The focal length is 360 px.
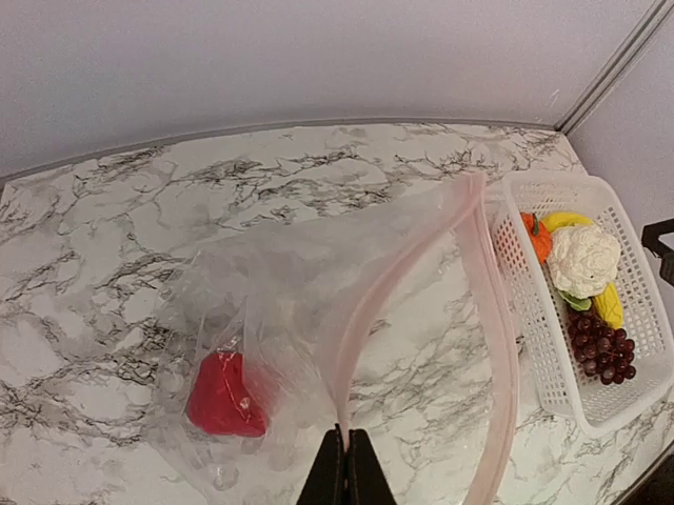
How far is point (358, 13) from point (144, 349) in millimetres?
486

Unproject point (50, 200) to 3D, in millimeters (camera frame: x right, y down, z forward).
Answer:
(-428, -86, 392)

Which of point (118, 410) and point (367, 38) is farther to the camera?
point (367, 38)

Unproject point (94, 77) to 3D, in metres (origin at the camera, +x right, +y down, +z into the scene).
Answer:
(-0.327, -0.239, 0.345)

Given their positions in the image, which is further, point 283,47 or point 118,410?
point 283,47

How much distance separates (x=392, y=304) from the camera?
16.76 inches

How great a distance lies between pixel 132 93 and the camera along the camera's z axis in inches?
15.45

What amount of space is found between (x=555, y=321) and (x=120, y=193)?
0.567 m

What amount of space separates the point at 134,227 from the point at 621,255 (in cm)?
72.5

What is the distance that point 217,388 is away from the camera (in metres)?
0.283

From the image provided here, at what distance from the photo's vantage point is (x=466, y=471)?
0.352m

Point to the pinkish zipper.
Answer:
(364,307)

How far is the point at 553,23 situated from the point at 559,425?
625 mm

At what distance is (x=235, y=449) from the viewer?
12.73 inches

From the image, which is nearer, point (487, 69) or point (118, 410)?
point (118, 410)

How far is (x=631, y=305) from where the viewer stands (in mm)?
435

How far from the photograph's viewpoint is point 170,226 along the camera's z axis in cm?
41.3

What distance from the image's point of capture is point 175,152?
0.461 m
